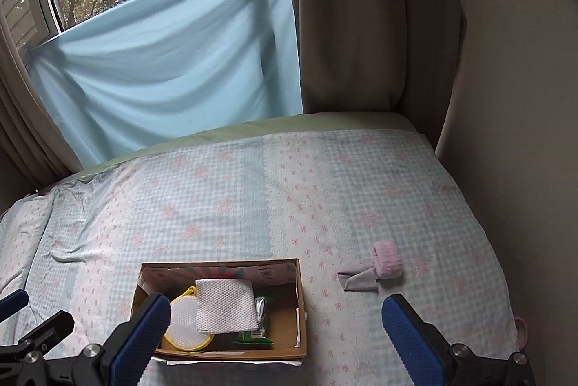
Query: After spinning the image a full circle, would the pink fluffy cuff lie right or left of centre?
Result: right
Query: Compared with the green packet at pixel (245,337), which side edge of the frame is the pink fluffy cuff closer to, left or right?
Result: right
